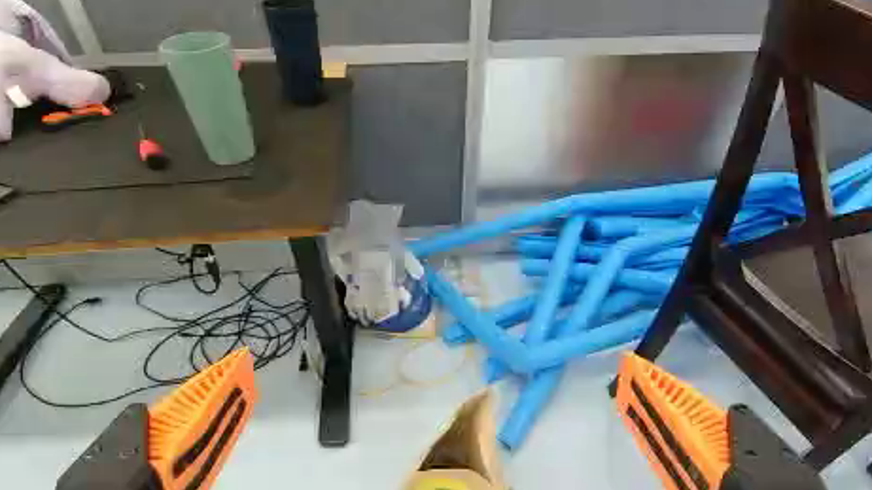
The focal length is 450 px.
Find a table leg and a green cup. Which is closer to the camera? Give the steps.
Table leg: at (333, 326), depth ~ 98.4 cm
Green cup: at (199, 57), depth ~ 54.9 cm
Comparison: 54.9 < 98.4
Closer to the camera: green cup
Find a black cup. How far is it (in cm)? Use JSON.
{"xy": [292, 19], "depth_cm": 71.1}
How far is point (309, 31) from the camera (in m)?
0.732
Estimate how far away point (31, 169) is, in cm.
65.8
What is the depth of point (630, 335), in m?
1.050
